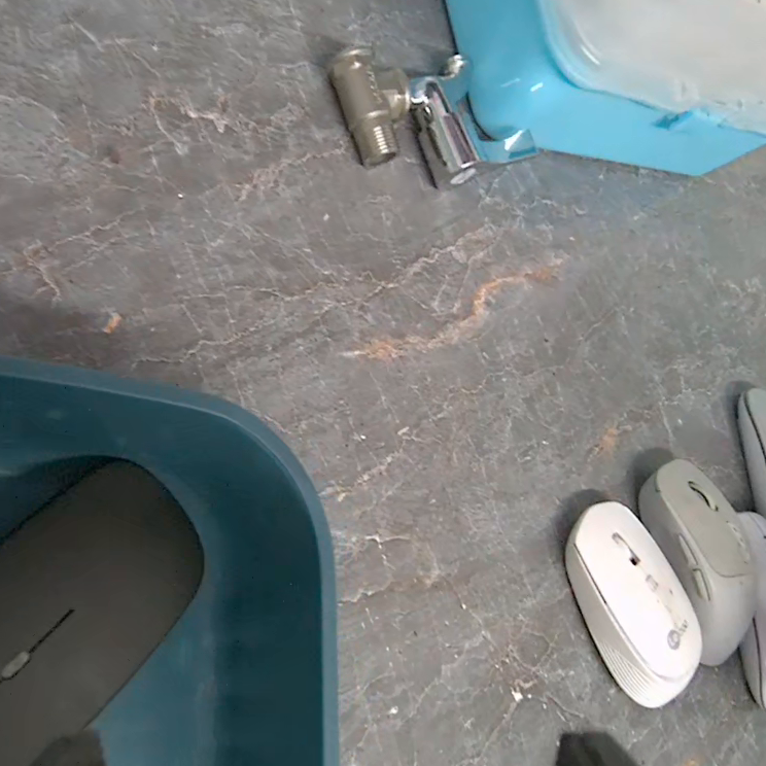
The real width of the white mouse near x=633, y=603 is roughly 5 cm.
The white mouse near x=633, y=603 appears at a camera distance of 34 cm.
